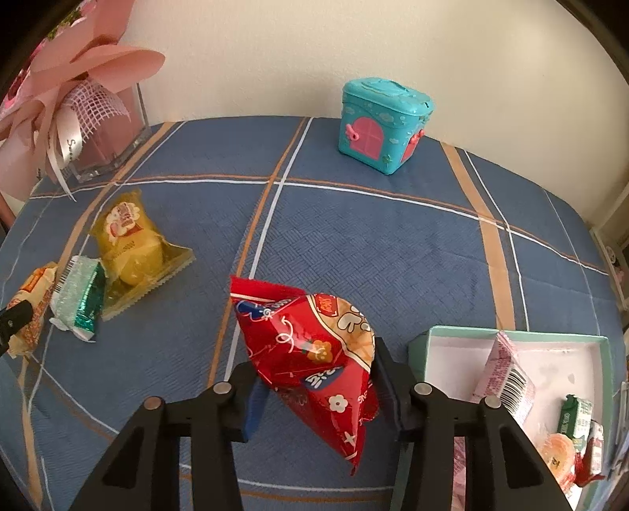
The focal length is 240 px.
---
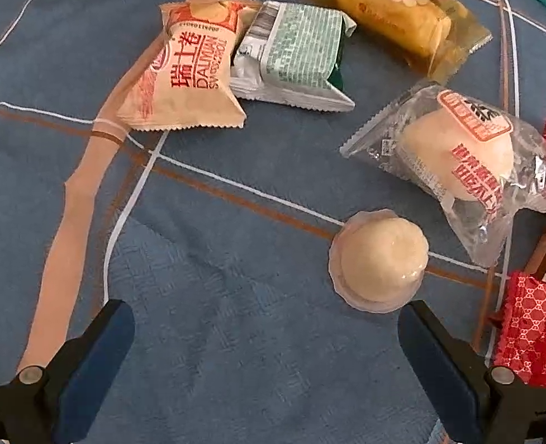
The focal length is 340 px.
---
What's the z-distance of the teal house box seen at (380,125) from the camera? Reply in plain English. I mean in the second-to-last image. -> The depth of the teal house box seen at (380,125) is 196 mm.
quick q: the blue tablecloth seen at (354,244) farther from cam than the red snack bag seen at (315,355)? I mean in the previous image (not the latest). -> yes
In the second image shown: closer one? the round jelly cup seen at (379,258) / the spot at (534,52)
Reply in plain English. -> Of the round jelly cup seen at (379,258) and the spot at (534,52), nearest the camera position is the round jelly cup seen at (379,258).
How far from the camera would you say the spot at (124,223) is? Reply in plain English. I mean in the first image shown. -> Measured from the camera, the spot at (124,223) is 129 mm away.
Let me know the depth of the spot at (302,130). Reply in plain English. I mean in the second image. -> Seen from the camera, the spot at (302,130) lies at a depth of 175 mm.
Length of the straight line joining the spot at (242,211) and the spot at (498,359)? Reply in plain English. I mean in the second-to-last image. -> Between the spot at (242,211) and the spot at (498,359), the distance is 210 mm.
